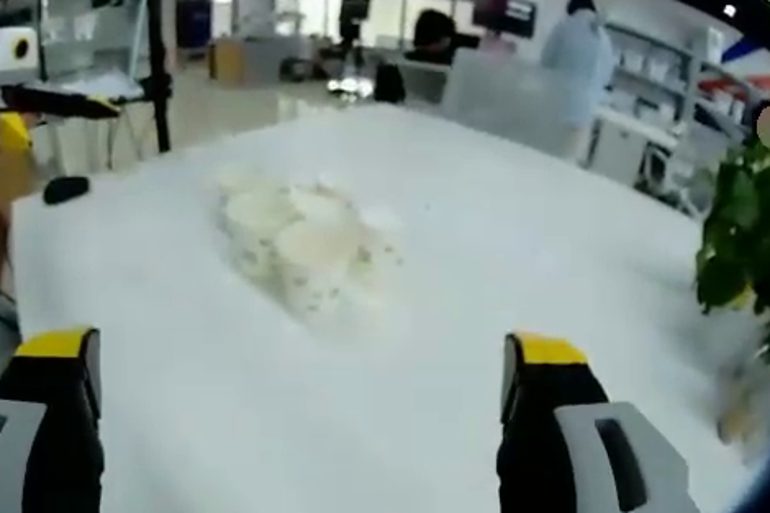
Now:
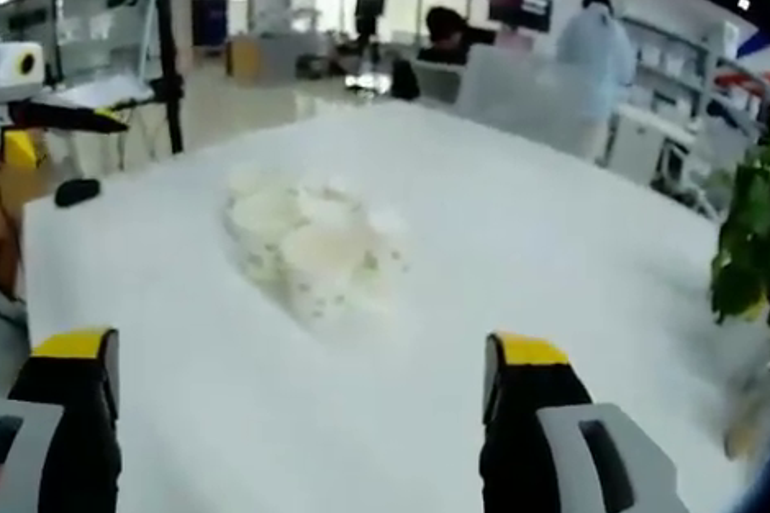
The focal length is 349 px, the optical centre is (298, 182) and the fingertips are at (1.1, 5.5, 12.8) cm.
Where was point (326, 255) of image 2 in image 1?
[320, 250]
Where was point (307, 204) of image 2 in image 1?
[299, 200]
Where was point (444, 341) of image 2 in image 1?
[439, 335]
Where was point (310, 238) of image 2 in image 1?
[304, 233]
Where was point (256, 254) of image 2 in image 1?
[250, 251]
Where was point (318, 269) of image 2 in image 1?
[313, 263]
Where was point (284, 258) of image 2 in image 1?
[279, 252]
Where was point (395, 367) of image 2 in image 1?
[392, 360]
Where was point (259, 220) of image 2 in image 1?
[253, 216]
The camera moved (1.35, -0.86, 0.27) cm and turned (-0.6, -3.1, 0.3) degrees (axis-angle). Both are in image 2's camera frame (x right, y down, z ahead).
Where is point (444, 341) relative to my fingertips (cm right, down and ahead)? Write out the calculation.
Same point in image 1: (439, 335)
Lens distortion: too large to triangulate
Estimated depth ≈ 30.2 cm
Right of the camera ≈ 14.7 cm
Down from the camera ≈ 16.0 cm
From the fingertips = (right, down, depth) − fingertips = (14.7, 16.0, 30.2) − (1.1, 5.5, 12.8) = (13.6, 10.5, 17.4) cm
Between the fingers? no
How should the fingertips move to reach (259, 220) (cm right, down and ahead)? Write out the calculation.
Same point in image 1: (253, 216)
Lens distortion: small
Corrected for the turn = (253, 216) rotated by (0.6, 3.1, -0.3) degrees = (272, 212)
Shift in x = 272 − 259 = 13 px
Pixels from centre = 272 − 298 = -26 px
Depth = (focal length × move right − pixels from centre × move ahead) ÷ shift = (349 × 1.35 − (-26) × 0.27) ÷ 13 = (471.15 − (-7.02)) ÷ 13 = 478.17 ÷ 13 = 36.8 cm
Right of the camera = (x − centre x) × depth ÷ focal length = (259 − 298) × 36.8 ÷ 349 = -4.1 cm
Down from the camera = (y − centre y) × depth ÷ focal length = (220 − 182) × 36.8 ÷ 349 = 4.0 cm
From the fingertips = (right, down, depth) − fingertips = (-4.1, 4.0, 36.8) − (1.1, 5.5, 12.8) = (-5.2, -1.5, 24.0) cm
Between the fingers? no
